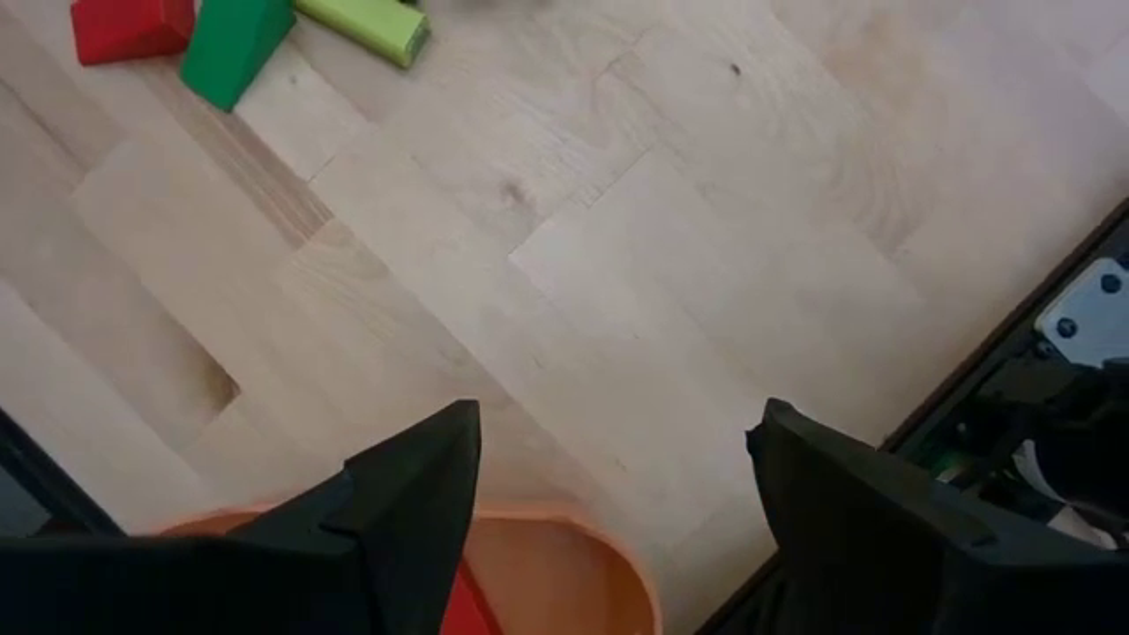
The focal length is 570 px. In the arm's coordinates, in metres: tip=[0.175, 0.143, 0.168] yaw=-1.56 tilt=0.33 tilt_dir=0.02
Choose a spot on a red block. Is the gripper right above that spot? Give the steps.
Red block: pixel (127, 29)
Where the gripper would land: (590, 348)
Offset right in the image ≈ -0.221 m
Offset up in the image ≈ 0.152 m
Image right, in the arm's axes = (cos(yaw), sin(yaw)) = (cos(-1.56), sin(-1.56)) = (0.011, -1.000)
Image up, in the arm's axes = (-sin(yaw), cos(yaw)) = (1.000, 0.011)
Move = offset right × image right + offset up × image up = -0.221 × (0.011, -1.000) + 0.152 × (1.000, 0.011) = (0.150, 0.223) m
Target = tip + move = (0.175, 0.143) + (0.150, 0.223) = (0.325, 0.366) m
Length of the move = √(0.150² + 0.223²) = 0.269 m
Lined up (within 0.02 m)? 0.269 ≥ 0.02, so no
